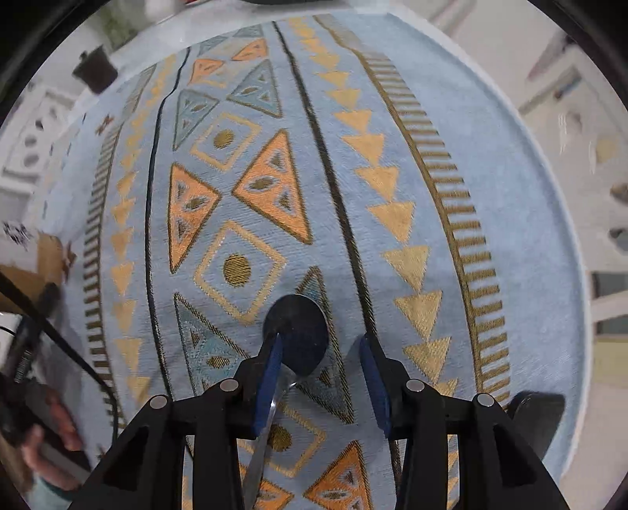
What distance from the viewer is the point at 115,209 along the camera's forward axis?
14.2 cm

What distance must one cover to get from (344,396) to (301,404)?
23 millimetres

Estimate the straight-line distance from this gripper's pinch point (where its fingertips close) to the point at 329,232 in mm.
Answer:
61

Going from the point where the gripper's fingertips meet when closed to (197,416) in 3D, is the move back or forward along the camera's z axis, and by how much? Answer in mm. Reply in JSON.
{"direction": "back", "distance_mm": 70}

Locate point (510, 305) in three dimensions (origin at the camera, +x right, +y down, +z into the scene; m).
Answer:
(0.124, 0.018, 0.116)

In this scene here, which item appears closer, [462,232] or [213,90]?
[462,232]

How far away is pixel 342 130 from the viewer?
13.9 centimetres

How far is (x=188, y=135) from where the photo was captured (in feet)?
0.483

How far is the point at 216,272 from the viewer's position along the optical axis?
13.1cm

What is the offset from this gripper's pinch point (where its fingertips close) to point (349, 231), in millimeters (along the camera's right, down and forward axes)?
(18, -62, 0)

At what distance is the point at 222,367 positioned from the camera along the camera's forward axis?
123 mm

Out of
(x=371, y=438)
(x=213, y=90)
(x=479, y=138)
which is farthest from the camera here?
(x=213, y=90)

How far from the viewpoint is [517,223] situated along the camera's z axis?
0.122 metres

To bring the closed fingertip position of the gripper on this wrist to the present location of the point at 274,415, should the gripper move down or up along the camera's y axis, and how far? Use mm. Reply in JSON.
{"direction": "down", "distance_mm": 40}

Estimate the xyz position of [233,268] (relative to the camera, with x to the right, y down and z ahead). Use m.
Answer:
(-0.046, -0.005, 0.130)

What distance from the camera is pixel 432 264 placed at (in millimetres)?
124

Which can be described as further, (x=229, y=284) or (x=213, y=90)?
(x=213, y=90)

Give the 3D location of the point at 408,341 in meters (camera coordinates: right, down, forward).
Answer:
(0.049, 0.034, 0.119)

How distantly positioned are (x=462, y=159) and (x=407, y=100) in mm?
64

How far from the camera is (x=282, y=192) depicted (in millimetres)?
135

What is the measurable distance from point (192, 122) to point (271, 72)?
82 mm

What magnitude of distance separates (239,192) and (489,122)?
0.213 m

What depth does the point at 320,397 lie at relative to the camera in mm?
118

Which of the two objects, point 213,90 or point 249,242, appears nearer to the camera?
point 249,242

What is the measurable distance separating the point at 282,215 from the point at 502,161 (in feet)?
0.571

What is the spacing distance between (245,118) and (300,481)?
0.818ft

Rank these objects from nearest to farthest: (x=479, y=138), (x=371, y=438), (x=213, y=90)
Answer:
(x=371, y=438) → (x=479, y=138) → (x=213, y=90)
